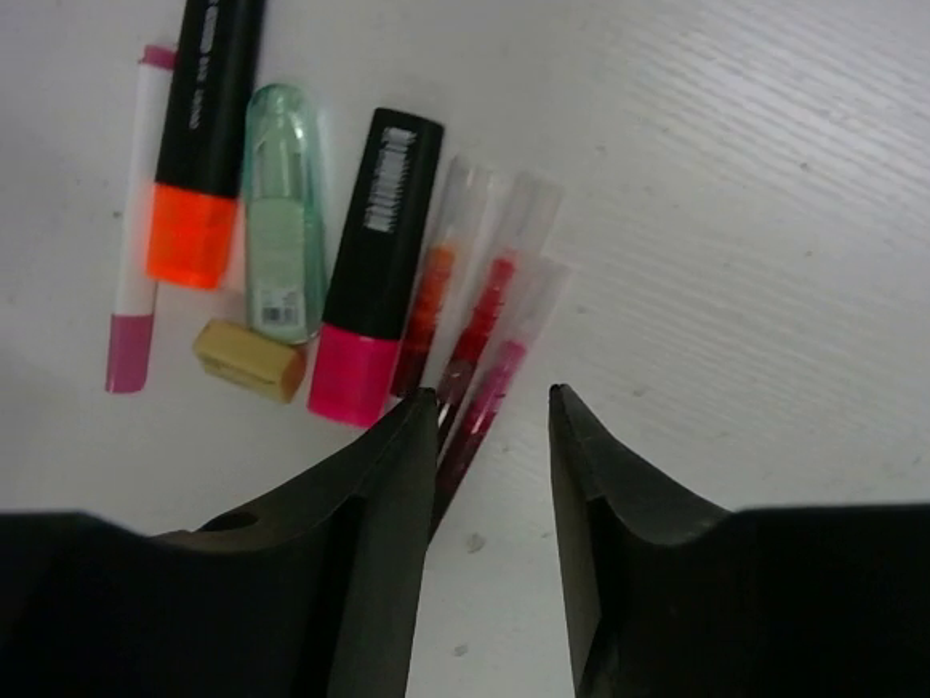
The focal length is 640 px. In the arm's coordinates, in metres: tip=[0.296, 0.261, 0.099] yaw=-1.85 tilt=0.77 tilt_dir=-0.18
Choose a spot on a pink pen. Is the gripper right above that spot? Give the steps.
Pink pen: pixel (546, 282)
Spot straight below the gripper: (520, 353)
Gap right in the image ~ 0.009 m
Gap up in the image ~ 0.024 m
Image right, in the arm's axes = (cos(yaw), sin(yaw)) = (cos(-1.85), sin(-1.85)) = (-0.276, -0.961)
Image up, in the arm's axes = (-sin(yaw), cos(yaw)) = (0.961, -0.276)
Move = gap right * image right + gap up * image up = 0.009 * (-0.276, -0.961) + 0.024 * (0.961, -0.276) = (0.021, -0.015) m
New position = tip + move = (0.296, 0.261) + (0.021, -0.015) = (0.317, 0.246) m
Length of the move = sqrt(0.021**2 + (-0.015)**2) = 0.026 m
Lined up (within 0.02 m)? 0.026 >= 0.02, so no
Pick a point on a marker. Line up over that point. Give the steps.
Marker: pixel (136, 290)
Spot straight below the gripper: (520, 353)
Gap right in the image ~ -0.137 m
Gap up in the image ~ 0.023 m
Image right, in the arm's axes = (cos(yaw), sin(yaw)) = (cos(-1.85), sin(-1.85)) = (-0.276, -0.961)
Image up, in the arm's axes = (-sin(yaw), cos(yaw)) = (0.961, -0.276)
Move = gap right * image right + gap up * image up = -0.137 * (-0.276, -0.961) + 0.023 * (0.961, -0.276) = (0.060, 0.125) m
New position = tip + move = (0.296, 0.261) + (0.060, 0.125) = (0.356, 0.386) m
Length of the move = sqrt(0.060**2 + 0.125**2) = 0.139 m
Lined up already (within 0.02 m)? 0.139 >= 0.02, so no
